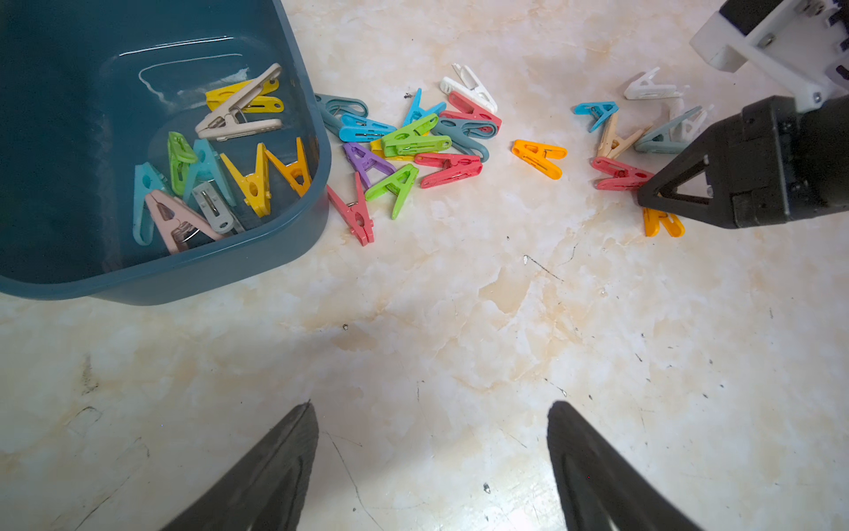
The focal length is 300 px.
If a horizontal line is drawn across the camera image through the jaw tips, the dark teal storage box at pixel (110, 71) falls above it.
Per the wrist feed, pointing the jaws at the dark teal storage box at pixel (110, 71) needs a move up.
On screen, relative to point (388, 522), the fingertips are higher.
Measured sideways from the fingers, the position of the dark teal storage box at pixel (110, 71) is 253 mm left.
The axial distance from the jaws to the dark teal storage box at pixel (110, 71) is 213 mm.
